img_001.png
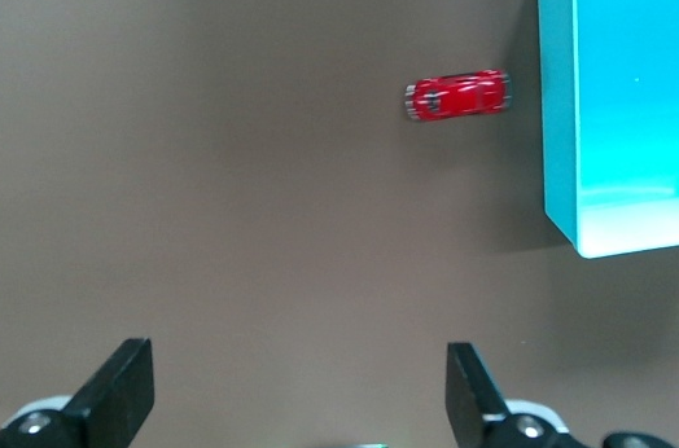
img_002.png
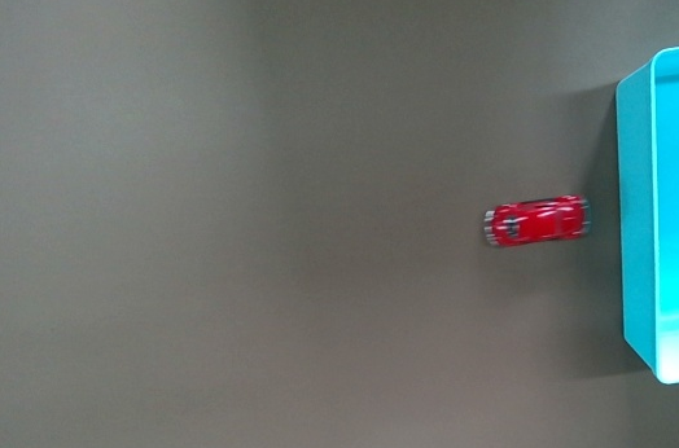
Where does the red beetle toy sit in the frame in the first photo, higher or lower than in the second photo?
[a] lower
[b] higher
b
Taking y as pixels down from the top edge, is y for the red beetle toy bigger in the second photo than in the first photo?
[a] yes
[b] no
a
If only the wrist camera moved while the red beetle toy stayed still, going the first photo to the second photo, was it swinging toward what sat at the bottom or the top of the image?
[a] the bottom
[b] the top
b
